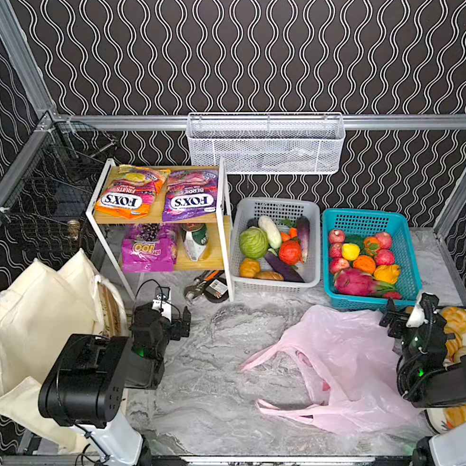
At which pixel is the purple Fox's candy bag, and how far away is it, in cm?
(189, 193), 79.6 cm
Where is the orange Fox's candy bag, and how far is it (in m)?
(130, 194), 0.794 m
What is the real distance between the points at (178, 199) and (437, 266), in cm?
83.1
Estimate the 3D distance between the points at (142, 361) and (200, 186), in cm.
39.8
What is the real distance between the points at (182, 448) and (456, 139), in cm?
108.8
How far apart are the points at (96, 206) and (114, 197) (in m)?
0.044
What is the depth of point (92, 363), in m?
0.549
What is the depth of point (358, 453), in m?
0.795
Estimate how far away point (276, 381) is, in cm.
89.7
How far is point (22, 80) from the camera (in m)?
0.849
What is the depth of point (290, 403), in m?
0.864
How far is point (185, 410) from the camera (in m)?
0.853
